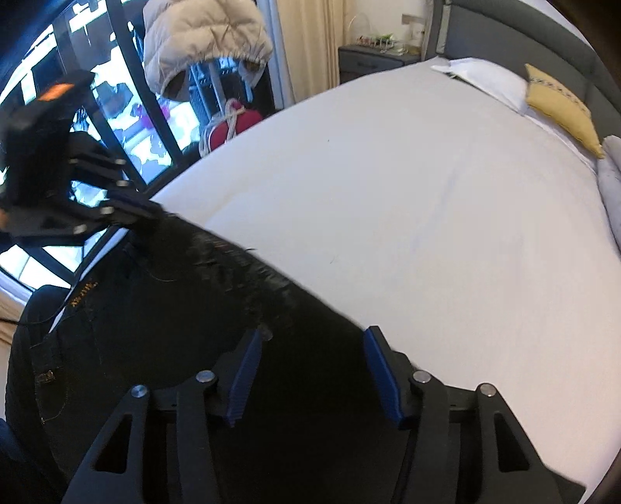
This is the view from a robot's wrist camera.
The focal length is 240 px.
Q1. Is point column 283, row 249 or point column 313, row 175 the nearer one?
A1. point column 283, row 249

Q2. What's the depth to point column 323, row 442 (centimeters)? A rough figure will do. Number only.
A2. 12

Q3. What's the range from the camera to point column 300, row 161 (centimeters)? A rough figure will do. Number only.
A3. 30

